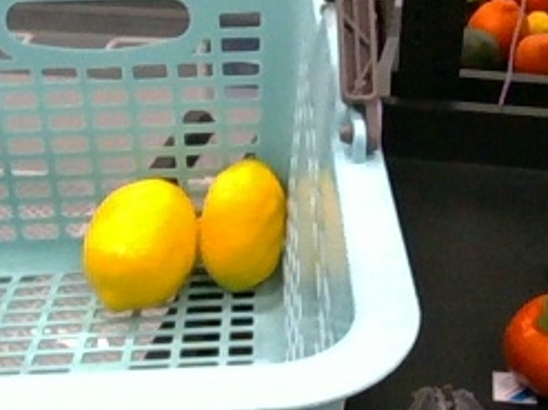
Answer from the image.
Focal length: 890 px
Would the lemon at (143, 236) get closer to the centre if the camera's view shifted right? No.
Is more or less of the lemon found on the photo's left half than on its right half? More.
